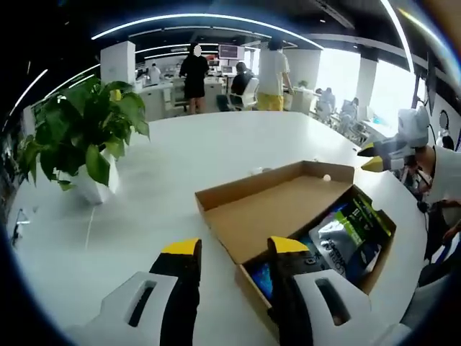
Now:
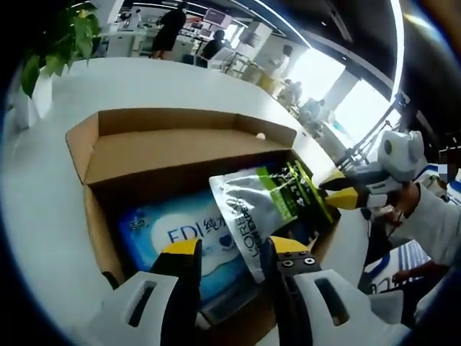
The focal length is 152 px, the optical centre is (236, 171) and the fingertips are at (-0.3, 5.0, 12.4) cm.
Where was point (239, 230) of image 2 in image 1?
[331, 259]
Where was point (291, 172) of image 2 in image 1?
[357, 206]
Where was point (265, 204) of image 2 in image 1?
[344, 237]
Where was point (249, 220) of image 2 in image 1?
[337, 252]
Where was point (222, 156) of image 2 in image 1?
[312, 215]
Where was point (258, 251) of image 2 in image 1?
[344, 269]
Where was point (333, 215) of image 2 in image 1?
[390, 229]
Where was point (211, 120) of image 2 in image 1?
[284, 174]
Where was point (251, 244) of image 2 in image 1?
[339, 266]
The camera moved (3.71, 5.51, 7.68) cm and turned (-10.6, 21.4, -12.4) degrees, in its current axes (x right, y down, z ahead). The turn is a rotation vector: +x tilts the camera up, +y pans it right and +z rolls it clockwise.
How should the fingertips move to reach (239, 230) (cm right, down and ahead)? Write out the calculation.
Match in image 1: (331, 259)
Lens distortion: too large to triangulate
Depth by eye ≈ 13.7 cm
Right of the camera ≈ 0.3 cm
Down from the camera ≈ 5.5 cm
From the fingertips = (right, down, depth) − fingertips = (0.3, 5.5, 13.7) − (-0.3, 5.0, 12.4) = (0.6, 0.5, 1.3) cm
Between the fingers? maybe
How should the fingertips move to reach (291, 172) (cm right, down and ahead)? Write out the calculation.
Match in image 1: (357, 206)
Lens distortion: too large to triangulate
Depth by eye ≈ 21.6 cm
Right of the camera ≈ 8.2 cm
Down from the camera ≈ 0.1 cm
From the fingertips = (right, down, depth) − fingertips = (8.2, 0.1, 21.6) − (-0.3, 5.0, 12.4) = (8.5, -4.9, 9.2) cm
Between the fingers? no
